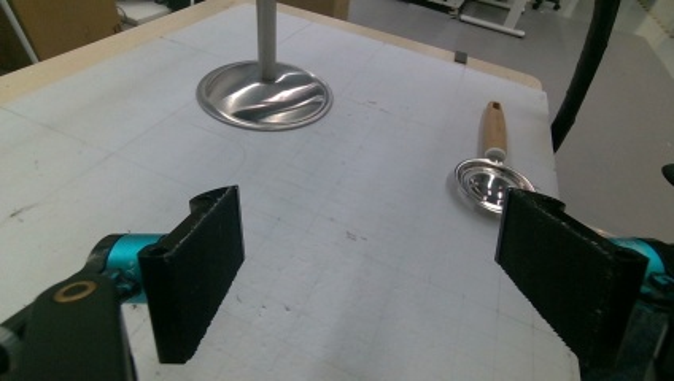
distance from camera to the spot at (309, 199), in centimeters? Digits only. 28.3
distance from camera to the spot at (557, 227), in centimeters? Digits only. 7.7
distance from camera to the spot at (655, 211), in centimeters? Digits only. 127.1
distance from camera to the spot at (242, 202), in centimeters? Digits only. 27.2
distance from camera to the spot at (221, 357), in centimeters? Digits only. 19.0
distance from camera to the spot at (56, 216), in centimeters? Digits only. 24.0
